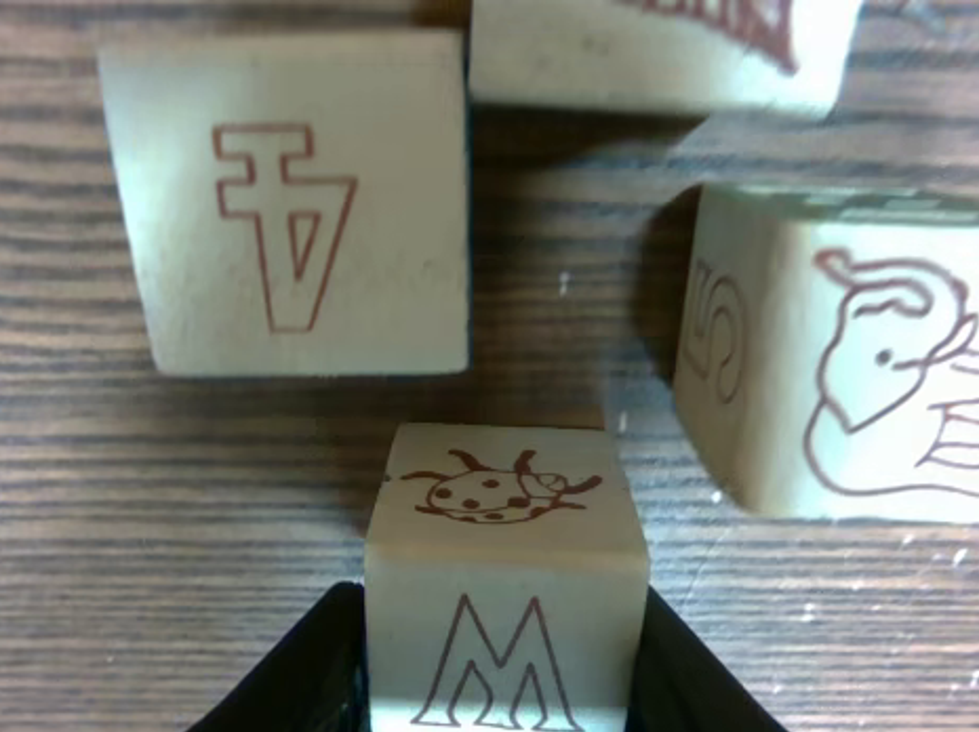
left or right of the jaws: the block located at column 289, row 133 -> left
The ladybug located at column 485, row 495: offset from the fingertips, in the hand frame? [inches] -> right: 0.1 / up: 0.9 / back: 0.1
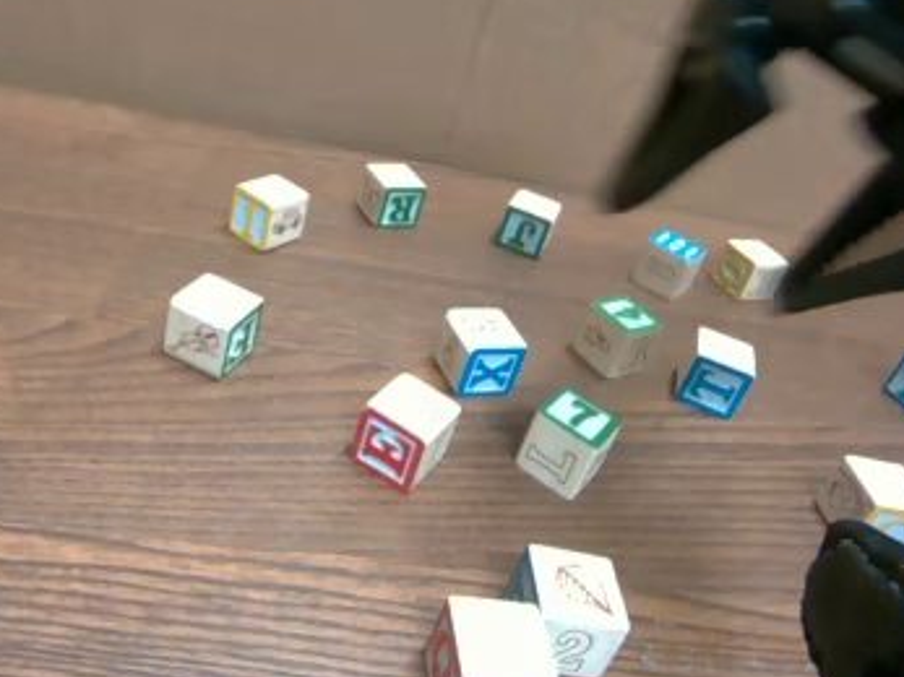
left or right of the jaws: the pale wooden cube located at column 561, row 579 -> right
